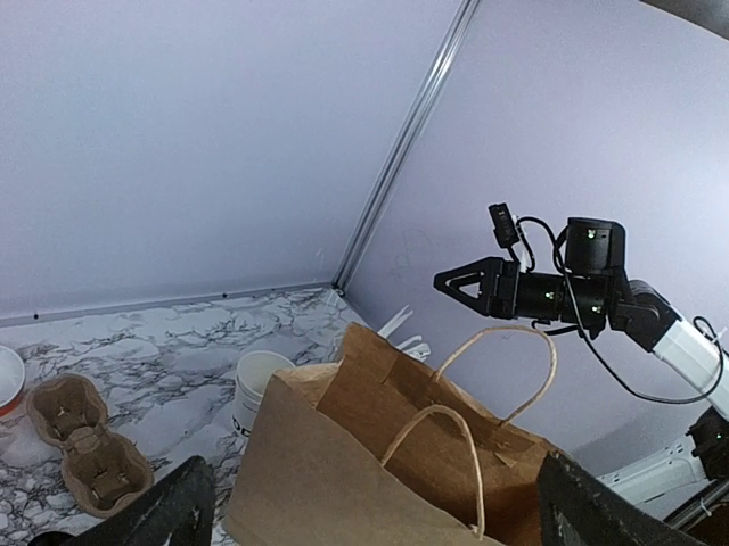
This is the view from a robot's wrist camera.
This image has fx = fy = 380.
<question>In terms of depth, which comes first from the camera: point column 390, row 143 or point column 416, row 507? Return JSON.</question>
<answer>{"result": "point column 416, row 507"}</answer>
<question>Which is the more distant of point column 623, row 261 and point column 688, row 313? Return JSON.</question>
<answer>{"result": "point column 688, row 313"}</answer>
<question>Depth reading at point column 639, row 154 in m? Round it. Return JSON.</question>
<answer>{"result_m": 0.55}</answer>
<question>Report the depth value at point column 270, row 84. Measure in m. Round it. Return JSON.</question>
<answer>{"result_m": 0.60}</answer>
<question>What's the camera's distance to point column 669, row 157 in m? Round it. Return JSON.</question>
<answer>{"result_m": 0.52}</answer>
